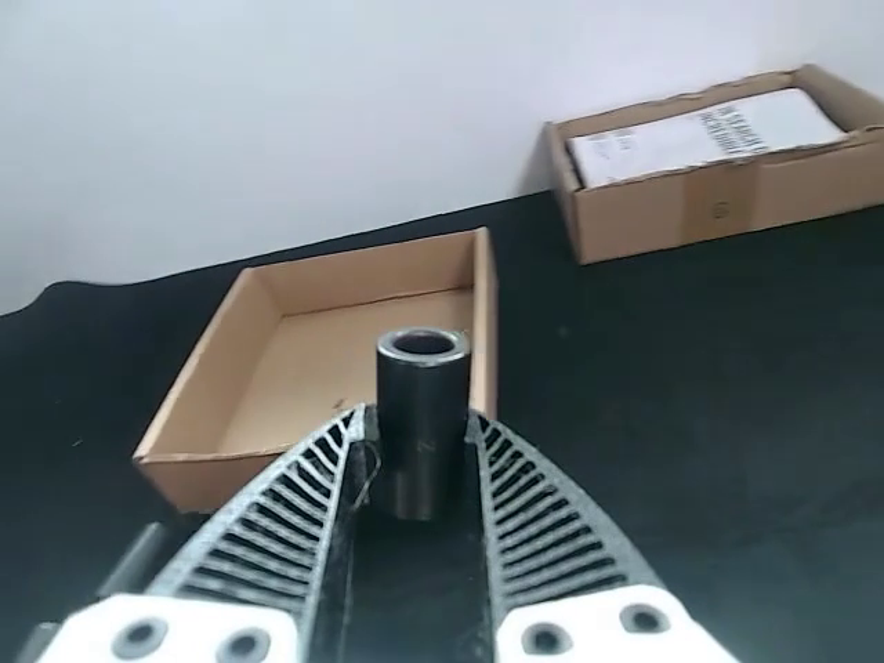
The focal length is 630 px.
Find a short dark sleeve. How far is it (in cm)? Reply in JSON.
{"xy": [423, 401], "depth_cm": 12.2}
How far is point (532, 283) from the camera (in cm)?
38.8
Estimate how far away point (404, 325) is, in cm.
38.3
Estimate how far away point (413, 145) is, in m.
0.46
